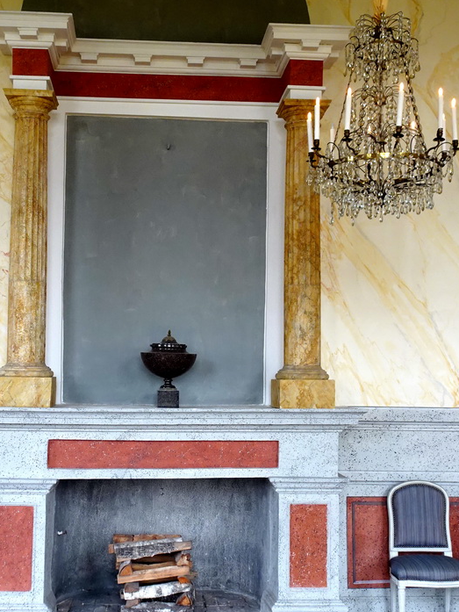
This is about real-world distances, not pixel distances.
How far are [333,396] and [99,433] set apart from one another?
150 cm

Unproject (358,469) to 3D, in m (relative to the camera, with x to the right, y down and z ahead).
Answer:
(0.88, 1.11, 5.05)

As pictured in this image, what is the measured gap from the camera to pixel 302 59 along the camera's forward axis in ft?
16.0

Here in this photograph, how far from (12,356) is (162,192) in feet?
4.98

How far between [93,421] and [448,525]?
247cm

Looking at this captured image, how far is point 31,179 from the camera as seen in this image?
4732 millimetres

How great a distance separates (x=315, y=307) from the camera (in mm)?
4889

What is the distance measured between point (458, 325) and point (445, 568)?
1.66 metres

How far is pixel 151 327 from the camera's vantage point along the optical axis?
507 cm

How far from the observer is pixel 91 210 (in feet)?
16.7

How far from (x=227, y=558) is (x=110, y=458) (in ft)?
4.13

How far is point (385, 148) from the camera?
3.31 meters

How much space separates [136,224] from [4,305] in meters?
1.05

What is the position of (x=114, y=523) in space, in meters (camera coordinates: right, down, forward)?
(-0.79, 1.50, 5.05)

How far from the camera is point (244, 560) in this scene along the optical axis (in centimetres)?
509

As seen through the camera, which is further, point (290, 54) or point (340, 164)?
point (290, 54)

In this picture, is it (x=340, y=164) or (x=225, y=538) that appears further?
(x=225, y=538)

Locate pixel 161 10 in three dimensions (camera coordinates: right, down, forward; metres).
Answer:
(-0.47, -2.04, 5.16)

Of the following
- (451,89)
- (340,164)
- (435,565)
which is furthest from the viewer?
(451,89)

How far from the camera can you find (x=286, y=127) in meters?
5.03

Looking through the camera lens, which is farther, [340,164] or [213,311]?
[213,311]

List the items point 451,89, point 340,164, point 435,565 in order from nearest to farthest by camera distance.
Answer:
point 340,164
point 435,565
point 451,89

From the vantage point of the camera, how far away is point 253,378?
5119mm
